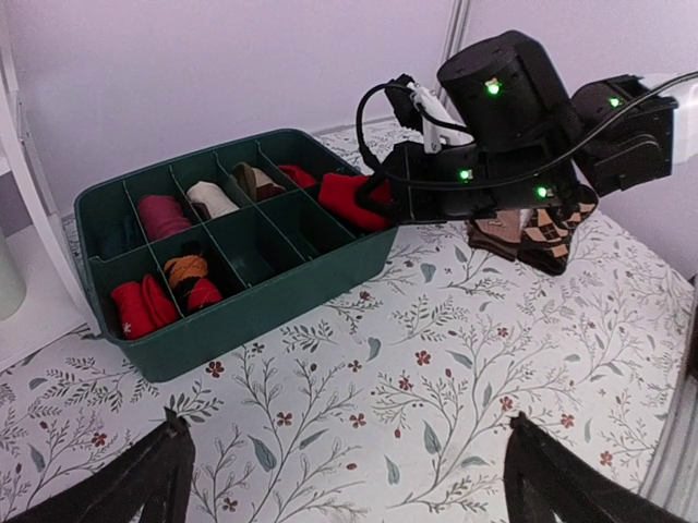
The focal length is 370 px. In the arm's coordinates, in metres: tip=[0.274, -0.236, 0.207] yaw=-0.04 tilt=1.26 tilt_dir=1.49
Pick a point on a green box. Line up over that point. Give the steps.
Green box: at (279, 247)
Spot straight below the gripper: (311, 518)
Gap right in the image ≈ -0.048 m
Gap up in the image ≈ 0.240 m
Image right, in the arm's axes = (cos(yaw), sin(yaw)) = (cos(-0.04), sin(-0.04)) = (0.999, -0.040)
Image up, in the arm's axes = (-sin(yaw), cos(yaw)) = (0.040, 0.999)
Move = gap right × image right + gap up × image up = -0.048 × (0.999, -0.040) + 0.240 × (0.040, 0.999) = (-0.038, 0.242) m
Target = tip + move = (0.274, -0.236) + (-0.038, 0.242) = (0.236, 0.006) m
Distance to move = √((-0.038)² + 0.242²) = 0.245 m
Lined up before the move (within 0.02 m)? 0.245 ≥ 0.02, so no
